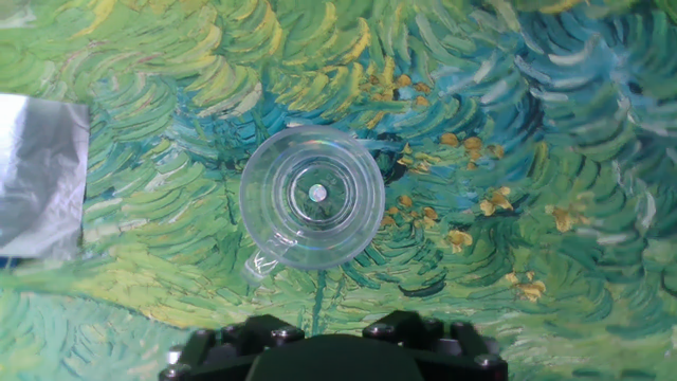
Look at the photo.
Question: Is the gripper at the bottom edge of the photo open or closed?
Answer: It looks open

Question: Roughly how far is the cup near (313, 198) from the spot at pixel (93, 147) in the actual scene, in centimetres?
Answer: approx. 18.5cm

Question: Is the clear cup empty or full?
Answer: The clear cup looks empty.

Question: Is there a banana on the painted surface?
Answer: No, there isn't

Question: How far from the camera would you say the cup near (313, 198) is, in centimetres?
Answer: approx. 39.4cm

